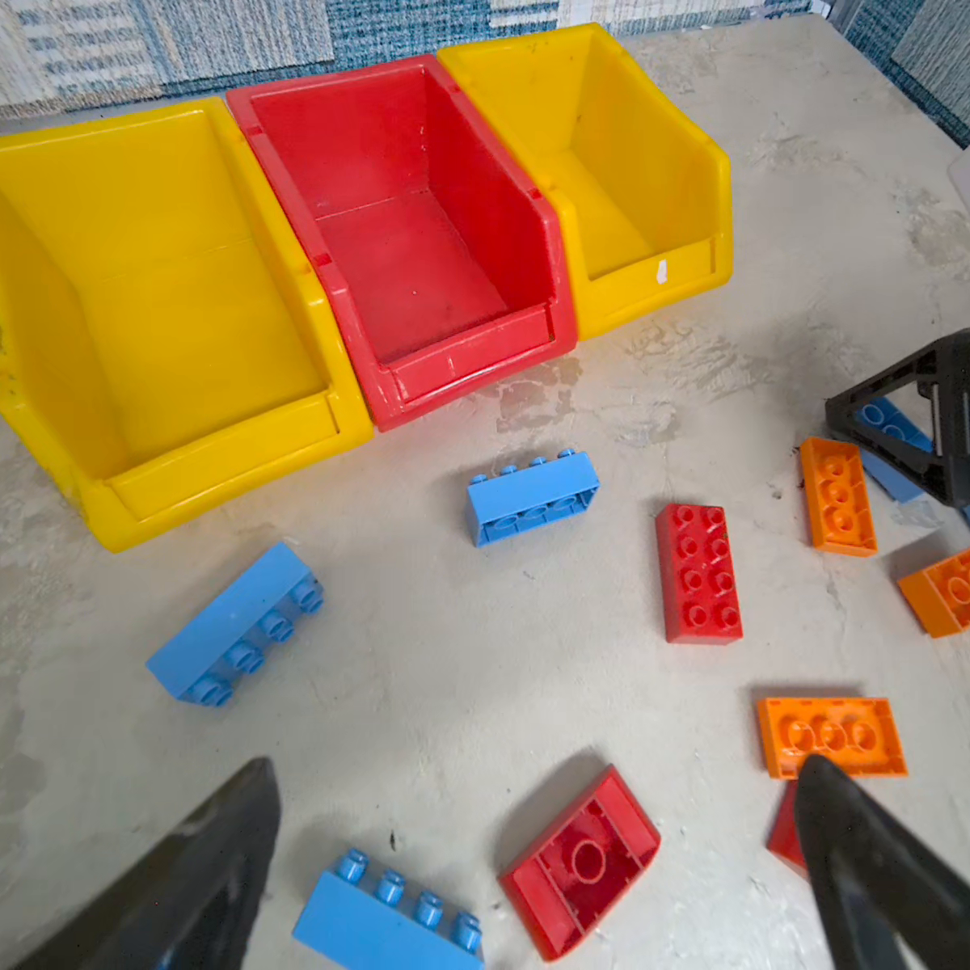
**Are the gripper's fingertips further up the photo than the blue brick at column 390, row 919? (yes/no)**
Yes

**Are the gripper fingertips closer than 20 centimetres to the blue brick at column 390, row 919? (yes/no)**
Yes

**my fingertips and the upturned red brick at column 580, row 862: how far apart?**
15.0 centimetres

